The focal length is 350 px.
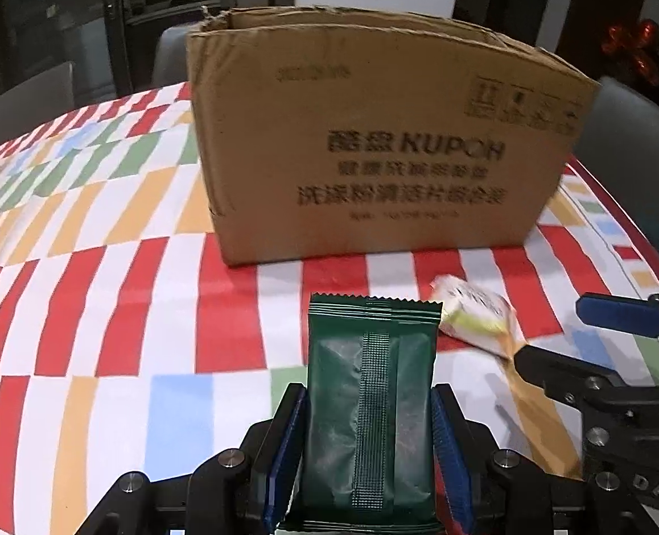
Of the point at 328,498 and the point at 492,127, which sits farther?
the point at 492,127

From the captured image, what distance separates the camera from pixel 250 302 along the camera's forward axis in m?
0.21

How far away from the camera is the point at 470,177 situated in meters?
0.20

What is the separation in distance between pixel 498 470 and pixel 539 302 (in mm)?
196

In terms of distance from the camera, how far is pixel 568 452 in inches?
5.67

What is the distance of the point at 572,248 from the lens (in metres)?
0.26

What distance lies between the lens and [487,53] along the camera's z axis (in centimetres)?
13.6

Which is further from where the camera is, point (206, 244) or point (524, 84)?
point (206, 244)

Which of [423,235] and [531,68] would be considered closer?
[531,68]

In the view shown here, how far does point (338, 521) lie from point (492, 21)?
3709 mm

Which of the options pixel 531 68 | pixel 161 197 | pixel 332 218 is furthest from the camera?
pixel 161 197

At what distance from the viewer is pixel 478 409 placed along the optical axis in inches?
6.57

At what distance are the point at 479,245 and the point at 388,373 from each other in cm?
16.7

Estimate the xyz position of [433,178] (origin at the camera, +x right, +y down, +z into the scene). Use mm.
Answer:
(60, -54, 195)

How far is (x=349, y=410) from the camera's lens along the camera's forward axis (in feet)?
0.36

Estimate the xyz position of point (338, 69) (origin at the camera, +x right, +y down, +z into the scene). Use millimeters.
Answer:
(2, -91, 142)

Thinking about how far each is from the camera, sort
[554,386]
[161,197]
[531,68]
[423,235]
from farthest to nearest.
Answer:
[161,197] > [423,235] > [531,68] > [554,386]

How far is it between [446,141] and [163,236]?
0.21m

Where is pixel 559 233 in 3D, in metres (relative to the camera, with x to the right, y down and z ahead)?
(0.213, -0.037, 0.276)

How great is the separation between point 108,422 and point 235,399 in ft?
0.26

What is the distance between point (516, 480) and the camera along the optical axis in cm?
5.7

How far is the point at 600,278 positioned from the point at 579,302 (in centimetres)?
13.0

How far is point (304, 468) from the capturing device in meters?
0.10
